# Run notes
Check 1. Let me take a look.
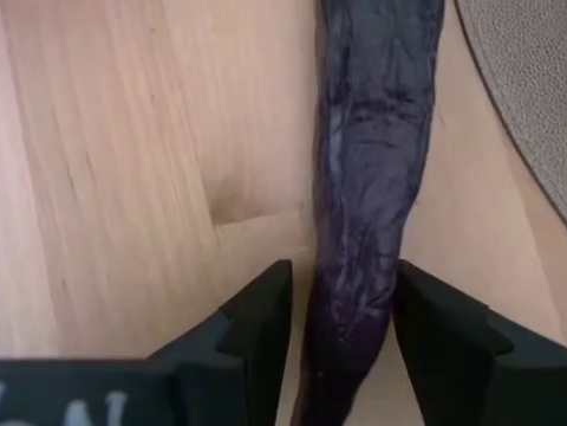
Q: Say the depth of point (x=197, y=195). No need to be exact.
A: About 0.11 m.
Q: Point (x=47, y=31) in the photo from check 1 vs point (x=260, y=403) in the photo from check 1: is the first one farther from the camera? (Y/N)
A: Y.
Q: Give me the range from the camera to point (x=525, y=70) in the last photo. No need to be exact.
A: 0.12 m, roughly.
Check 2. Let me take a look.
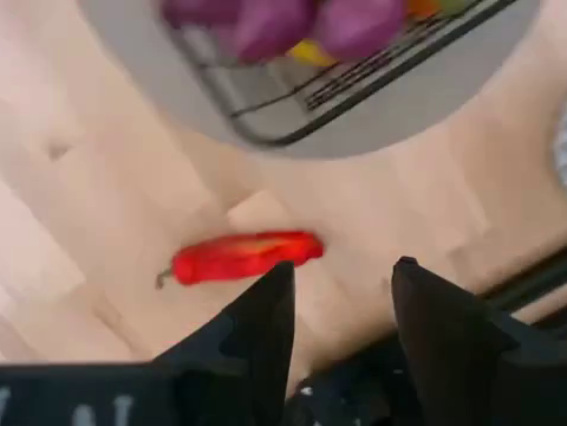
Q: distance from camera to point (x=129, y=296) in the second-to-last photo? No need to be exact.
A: Roughly 0.11 m from the viewpoint.
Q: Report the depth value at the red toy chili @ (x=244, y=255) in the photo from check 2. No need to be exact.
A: Estimated at 0.32 m.
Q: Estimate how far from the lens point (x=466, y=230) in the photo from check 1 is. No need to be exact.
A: 0.11 m from the camera.
